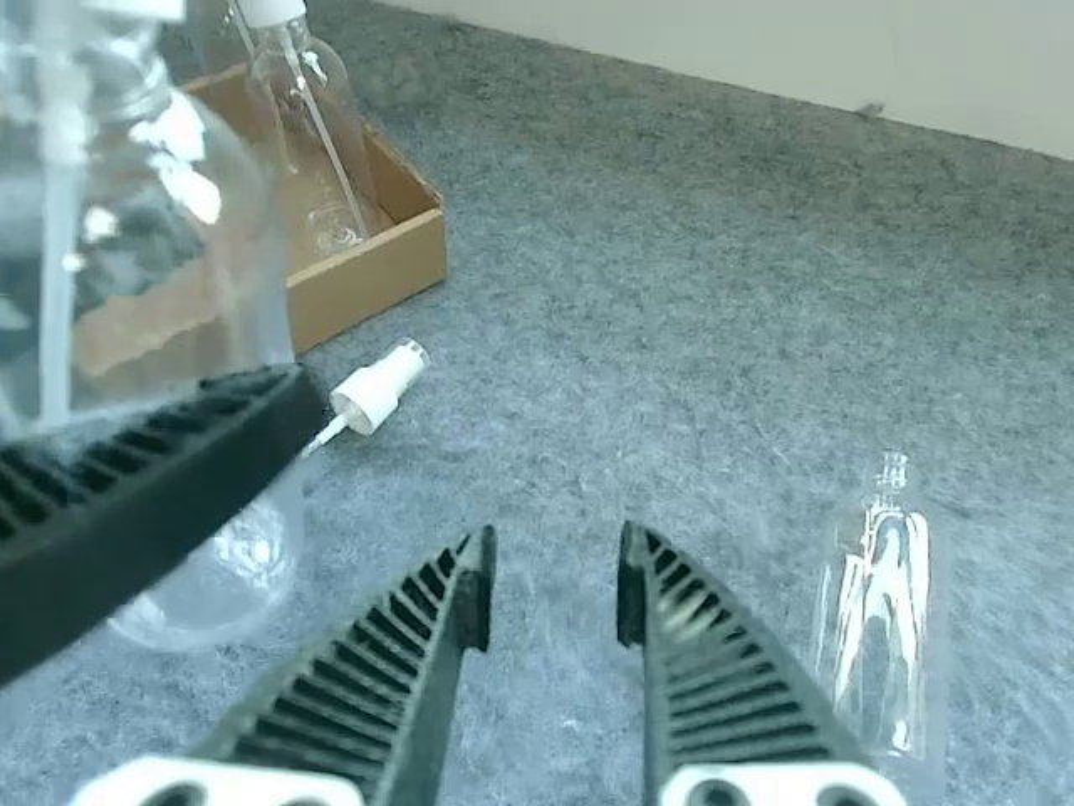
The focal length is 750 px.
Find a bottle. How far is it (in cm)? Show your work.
Location: (878, 617)
Endpoints: (814, 627), (945, 629)
Size in pixels = sqrt((945 - 814)^2 + (629 - 627)^2) = 131 px
Real size: about 4.6 cm
Distance from the camera = focal length * real size / size in pixels = 750 * 4.6 / 131 = 26.3 cm
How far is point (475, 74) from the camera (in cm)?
44.9
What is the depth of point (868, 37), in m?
0.405
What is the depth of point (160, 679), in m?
0.253
